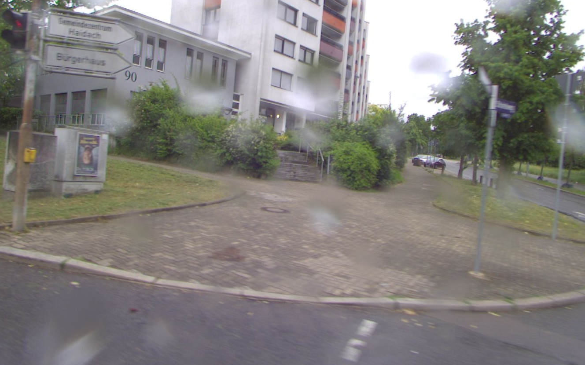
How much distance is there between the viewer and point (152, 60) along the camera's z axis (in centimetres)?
2825

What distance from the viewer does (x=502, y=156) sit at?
20.5 meters

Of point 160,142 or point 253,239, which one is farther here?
point 160,142

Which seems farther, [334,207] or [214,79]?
[214,79]

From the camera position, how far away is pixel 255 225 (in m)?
9.16

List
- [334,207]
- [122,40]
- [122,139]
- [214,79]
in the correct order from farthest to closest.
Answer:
1. [214,79]
2. [122,139]
3. [334,207]
4. [122,40]

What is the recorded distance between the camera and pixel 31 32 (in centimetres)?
625

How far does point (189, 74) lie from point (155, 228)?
971 inches

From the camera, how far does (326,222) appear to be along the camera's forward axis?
10332 mm

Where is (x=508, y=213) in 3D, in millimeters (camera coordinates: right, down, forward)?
(7575, 1033, 15403)

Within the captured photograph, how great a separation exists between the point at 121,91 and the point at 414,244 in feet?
75.1

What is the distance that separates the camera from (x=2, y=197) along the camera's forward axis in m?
8.40

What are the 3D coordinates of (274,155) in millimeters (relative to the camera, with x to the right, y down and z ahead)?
(-783, -1135, 19200)

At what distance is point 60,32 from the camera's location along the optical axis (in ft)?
20.7

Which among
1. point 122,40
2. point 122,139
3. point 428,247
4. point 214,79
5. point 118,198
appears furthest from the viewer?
point 214,79

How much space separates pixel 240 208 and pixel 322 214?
2.19 meters

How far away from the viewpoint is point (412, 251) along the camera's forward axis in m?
8.35

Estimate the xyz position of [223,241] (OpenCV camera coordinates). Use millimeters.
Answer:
(-1179, 958, 7388)

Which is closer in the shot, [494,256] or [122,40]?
[122,40]

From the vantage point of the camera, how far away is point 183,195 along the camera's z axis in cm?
1106

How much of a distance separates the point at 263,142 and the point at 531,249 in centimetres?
1103

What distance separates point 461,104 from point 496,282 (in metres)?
15.0

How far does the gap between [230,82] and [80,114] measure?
10881mm
